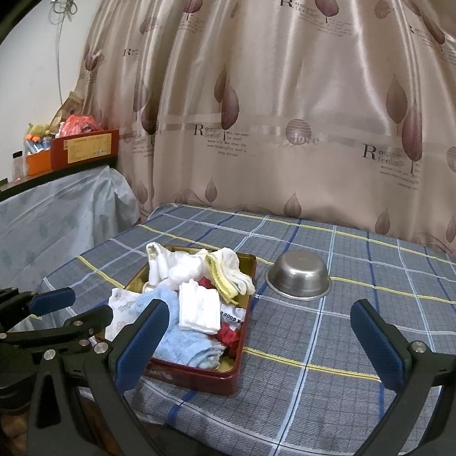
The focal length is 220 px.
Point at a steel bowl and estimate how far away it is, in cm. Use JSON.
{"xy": [299, 274], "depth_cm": 35.7}
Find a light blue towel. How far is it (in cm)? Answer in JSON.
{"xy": [186, 347], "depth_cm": 19.1}
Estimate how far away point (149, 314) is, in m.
0.089
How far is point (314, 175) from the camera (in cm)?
58.3
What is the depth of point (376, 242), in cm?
55.6
